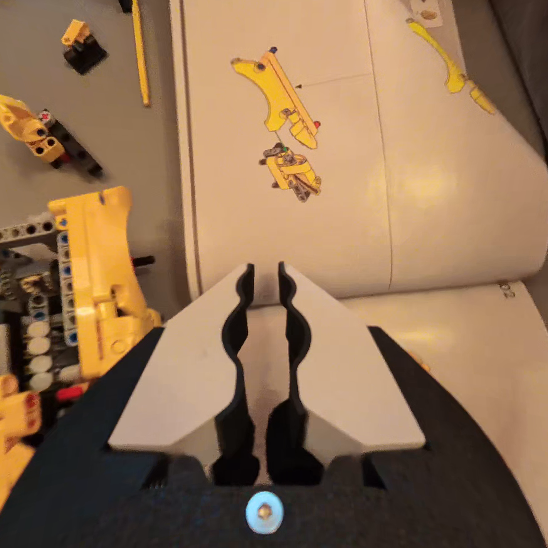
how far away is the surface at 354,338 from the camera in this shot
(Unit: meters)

0.089 meters

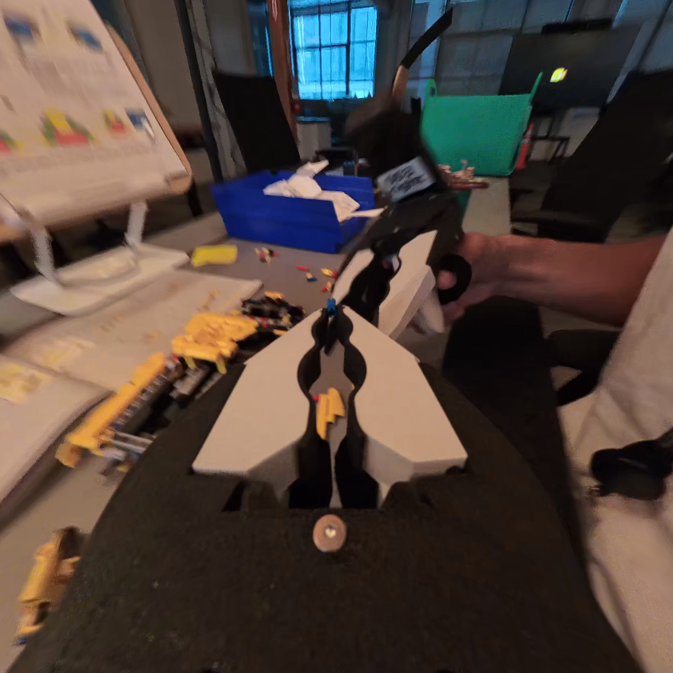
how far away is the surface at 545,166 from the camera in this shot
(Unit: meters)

4.768 meters

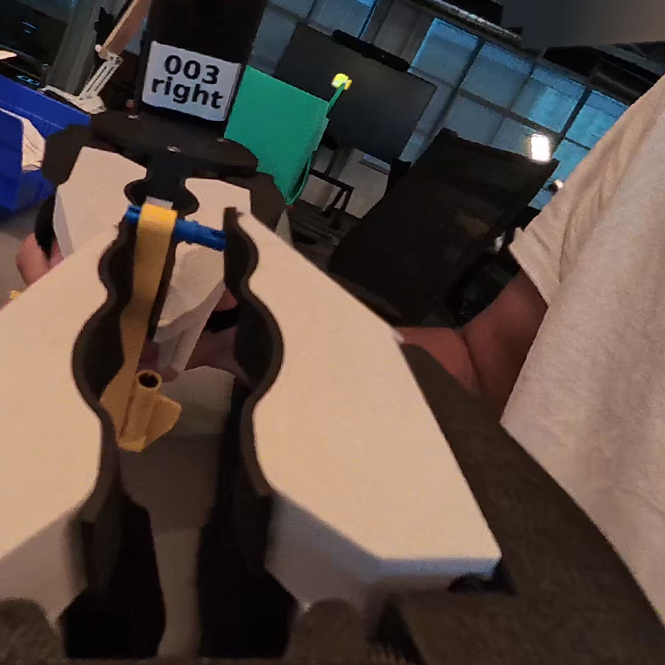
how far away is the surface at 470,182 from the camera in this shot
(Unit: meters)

1.372 meters

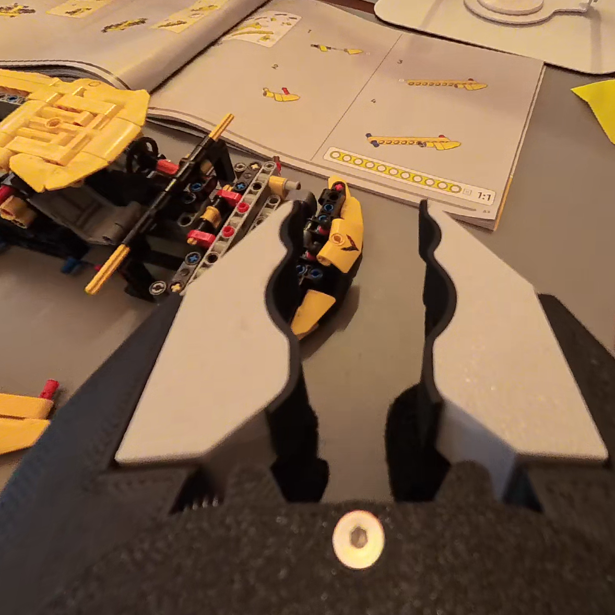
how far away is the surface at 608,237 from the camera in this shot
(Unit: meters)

0.214 meters

